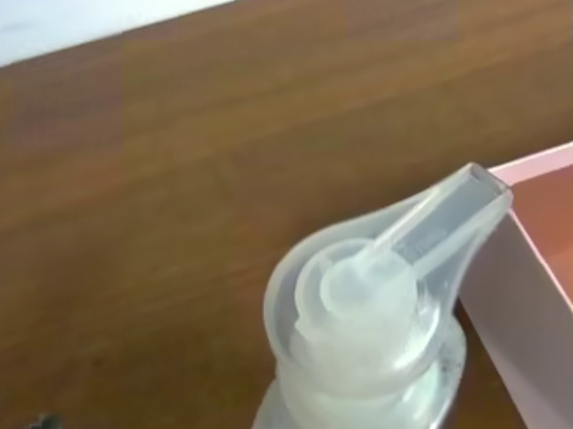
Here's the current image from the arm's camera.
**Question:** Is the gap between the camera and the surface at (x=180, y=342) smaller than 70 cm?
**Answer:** Yes

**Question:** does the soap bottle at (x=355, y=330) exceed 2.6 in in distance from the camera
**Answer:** Yes

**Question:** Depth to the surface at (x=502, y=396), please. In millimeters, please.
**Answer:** Around 247 mm

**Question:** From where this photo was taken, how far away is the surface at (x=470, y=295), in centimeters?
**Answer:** Around 26.3 cm

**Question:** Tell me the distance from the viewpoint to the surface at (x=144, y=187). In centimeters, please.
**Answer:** Around 35.3 cm

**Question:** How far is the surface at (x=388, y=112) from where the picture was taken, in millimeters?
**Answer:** Around 364 mm

